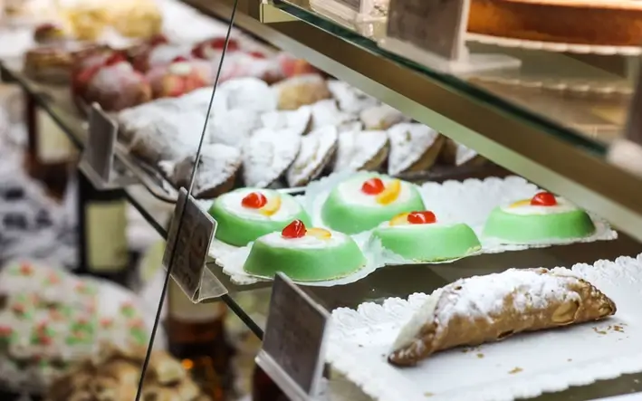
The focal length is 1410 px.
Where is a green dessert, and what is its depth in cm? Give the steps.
Location: (304, 254)
Edge pixels: (249, 254), (365, 257)
Apparent span = √((365 − 249)² + (257 − 254)²) = 116 px
True span ≈ 7.8 cm
Depth = focal length × true span / apparent span = 1410 × 7.8 / 116 = 94.8 cm
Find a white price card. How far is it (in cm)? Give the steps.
Location: (188, 244)
Edge pixels: (186, 191), (192, 300)
Apparent span = √((192 − 186)² + (300 − 191)²) = 109 px
True span ≈ 7.2 cm
Depth = focal length × true span / apparent span = 1410 × 7.2 / 109 = 93.1 cm
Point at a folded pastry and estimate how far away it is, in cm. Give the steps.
Location: (497, 310)
Edge pixels: (399, 333), (598, 290)
Apparent span = √((598 − 399)² + (333 − 290)²) = 204 px
True span ≈ 12.4 cm
Depth = focal length × true span / apparent span = 1410 × 12.4 / 204 = 85.7 cm
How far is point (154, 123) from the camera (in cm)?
118.6
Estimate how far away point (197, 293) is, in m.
0.917
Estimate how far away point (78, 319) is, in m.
1.338
